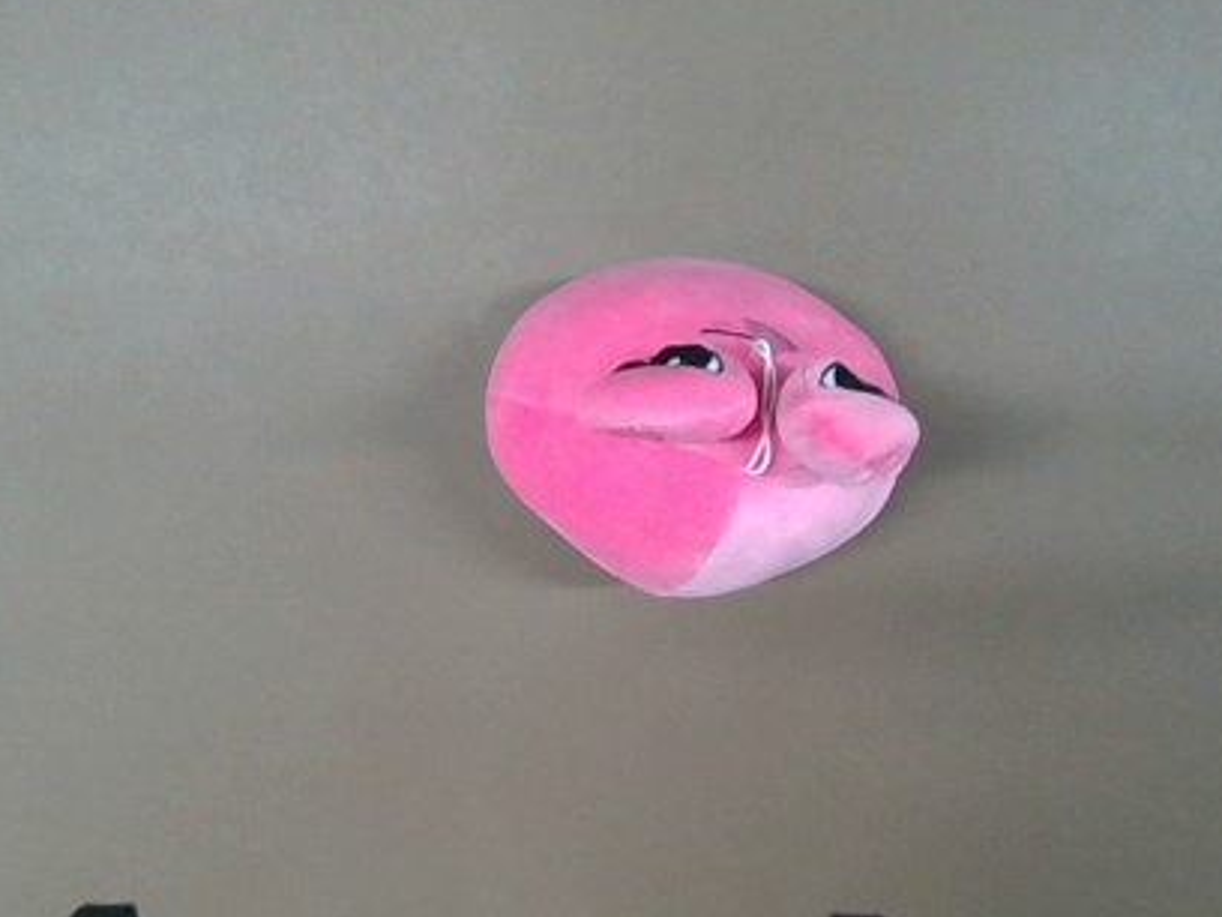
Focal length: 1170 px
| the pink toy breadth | 17 cm |
